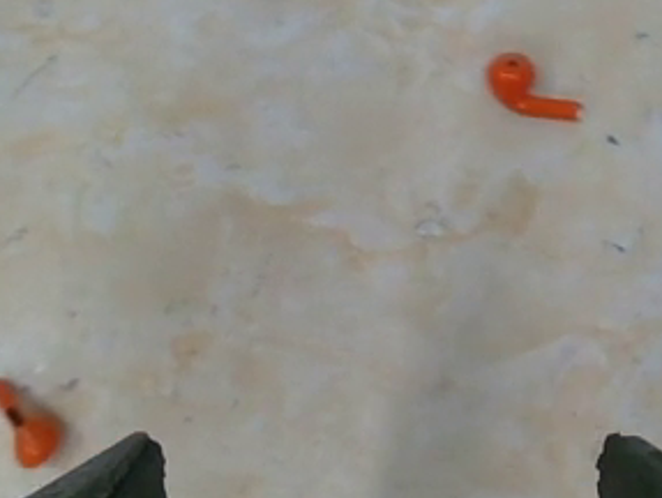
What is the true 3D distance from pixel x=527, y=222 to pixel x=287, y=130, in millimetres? 83 mm
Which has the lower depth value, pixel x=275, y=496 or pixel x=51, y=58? pixel x=275, y=496
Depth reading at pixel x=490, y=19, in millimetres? 296 mm
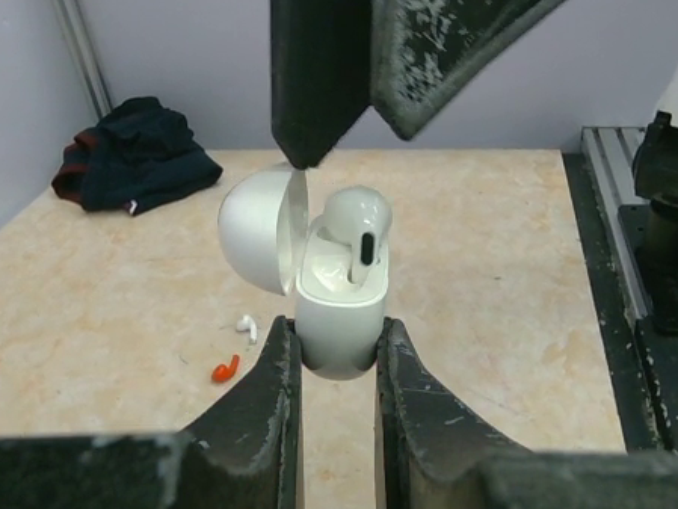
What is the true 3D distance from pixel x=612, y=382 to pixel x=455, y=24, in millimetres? 431 mm
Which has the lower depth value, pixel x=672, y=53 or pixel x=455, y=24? pixel x=455, y=24
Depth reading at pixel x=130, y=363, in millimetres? 530 mm
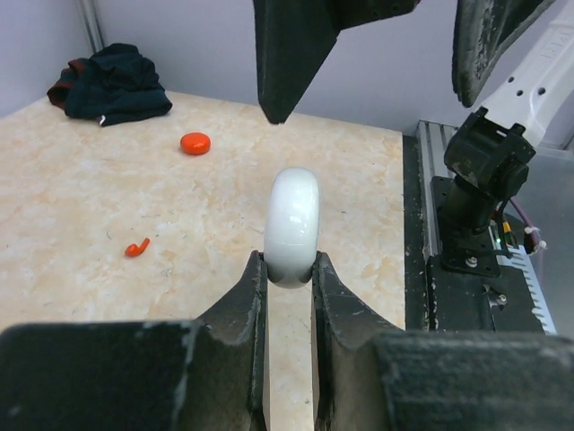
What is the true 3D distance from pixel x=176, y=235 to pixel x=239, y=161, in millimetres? 186 mm
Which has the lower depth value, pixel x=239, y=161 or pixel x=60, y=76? pixel x=239, y=161
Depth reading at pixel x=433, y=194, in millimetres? 526 mm
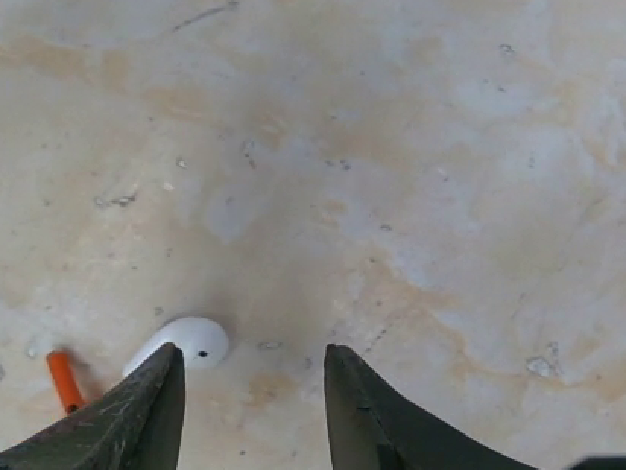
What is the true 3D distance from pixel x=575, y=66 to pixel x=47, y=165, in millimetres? 152 mm
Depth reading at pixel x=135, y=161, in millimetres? 167 mm
